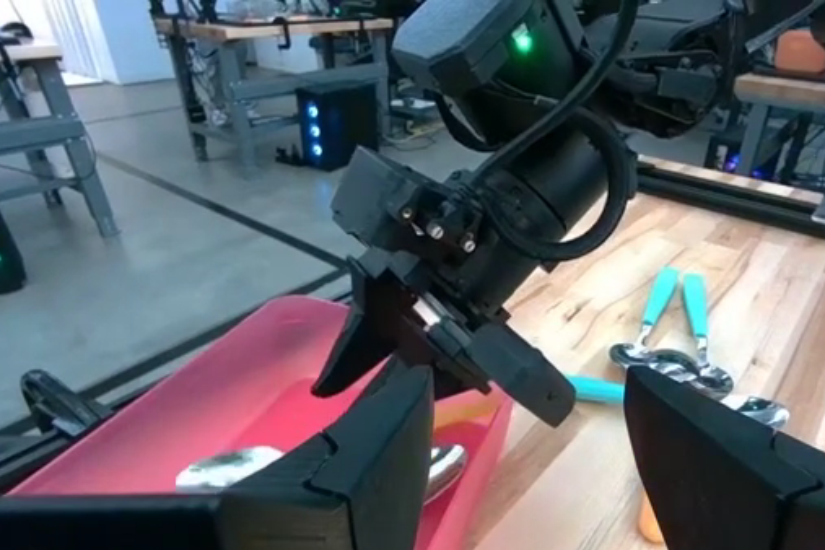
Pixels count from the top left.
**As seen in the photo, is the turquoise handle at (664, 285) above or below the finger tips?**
The turquoise handle at (664, 285) appears above the finger tips in the photo.

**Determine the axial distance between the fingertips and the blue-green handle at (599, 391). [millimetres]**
244 mm or so.

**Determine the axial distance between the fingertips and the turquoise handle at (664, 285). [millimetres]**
400 mm or so.

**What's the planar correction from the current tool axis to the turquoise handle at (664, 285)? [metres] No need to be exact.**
Shift 0.17 m to the right and 0.11 m down.

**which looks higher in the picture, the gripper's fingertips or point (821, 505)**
The gripper's fingertips are higher in the picture.

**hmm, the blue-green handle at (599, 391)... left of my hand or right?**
Hmm, right.

